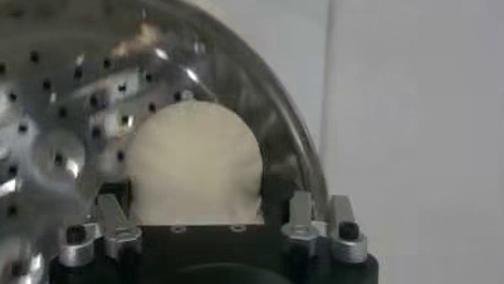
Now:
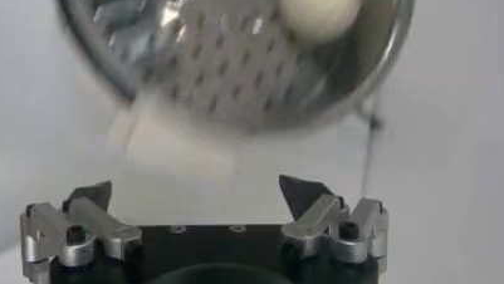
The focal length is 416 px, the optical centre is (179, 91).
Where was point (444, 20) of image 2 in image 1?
[377, 210]
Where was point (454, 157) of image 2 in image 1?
out of view
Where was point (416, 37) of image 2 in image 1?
hidden
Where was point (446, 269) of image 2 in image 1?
out of view
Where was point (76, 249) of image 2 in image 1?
on the gripper
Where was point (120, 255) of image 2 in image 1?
on the gripper
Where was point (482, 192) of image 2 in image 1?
out of view
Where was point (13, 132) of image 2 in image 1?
out of view
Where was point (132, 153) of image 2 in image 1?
out of view
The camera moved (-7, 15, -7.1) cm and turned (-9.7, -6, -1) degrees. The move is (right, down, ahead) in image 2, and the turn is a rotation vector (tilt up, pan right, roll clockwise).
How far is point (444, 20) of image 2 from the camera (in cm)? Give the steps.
In image 1: (377, 210)
Lens distortion: small
Without the rotation = (377, 210) rotated by (9.7, 6, 1) degrees = (424, 145)
Shift in y = 145 - 20 = 125 px
Pixels from centre = 145 - 91 = 54 px
Depth = (focal length · move down - pixels from centre · move ahead) / shift = (416 · 15 - 54 · (-7.1)) / 125 = (6240 - (-383.4)) / 125 = 6623.4 / 125 = 53.0 cm
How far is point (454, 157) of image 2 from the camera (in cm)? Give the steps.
In image 1: out of view, so can't triangulate
Estimated depth ≈ 47.2 cm
